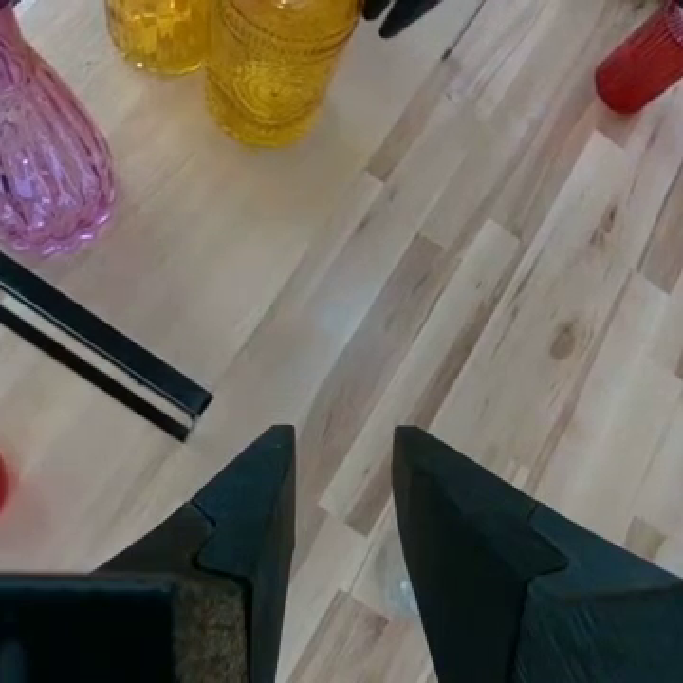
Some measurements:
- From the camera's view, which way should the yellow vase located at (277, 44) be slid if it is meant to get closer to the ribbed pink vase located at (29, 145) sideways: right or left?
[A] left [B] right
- A
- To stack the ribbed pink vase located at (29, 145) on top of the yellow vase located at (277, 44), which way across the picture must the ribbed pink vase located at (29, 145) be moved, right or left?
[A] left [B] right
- B
